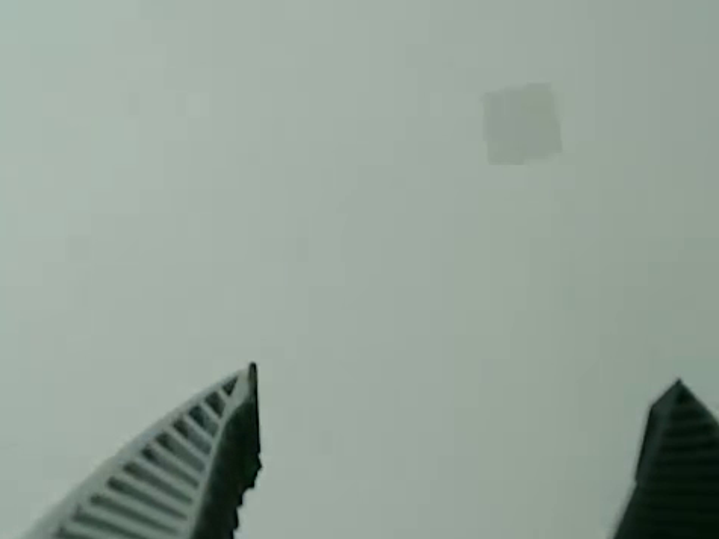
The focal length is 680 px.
Question: How far is the point at x=291, y=35 from the point at x=460, y=273, in millimetres?
Answer: approx 208 millimeters

Question: Where along the depth axis is the point at x=338, y=74, counting from the camera, in millimetres?
Answer: Estimated at 485 millimeters.

Question: the depth at the point at x=327, y=155, in millimetres?
Answer: 489 millimeters or so.

Question: What distance is the point at x=606, y=261 from the camera at, in millimetres?
Answer: It's 506 millimeters away.

